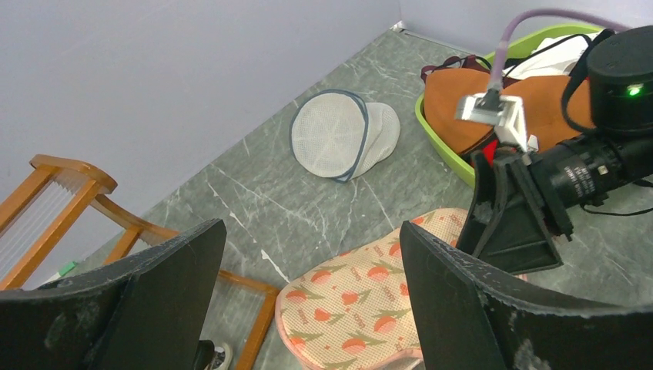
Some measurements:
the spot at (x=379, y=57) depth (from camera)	806 mm
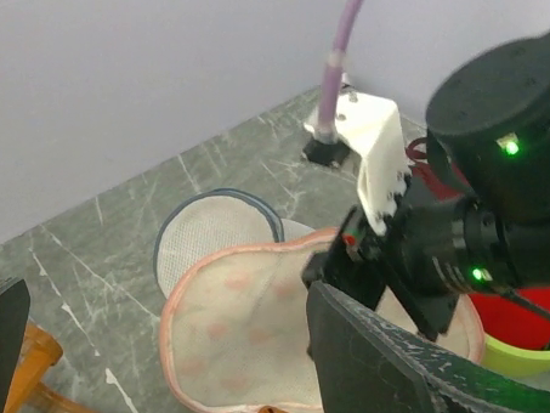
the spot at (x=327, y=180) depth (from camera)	788 mm
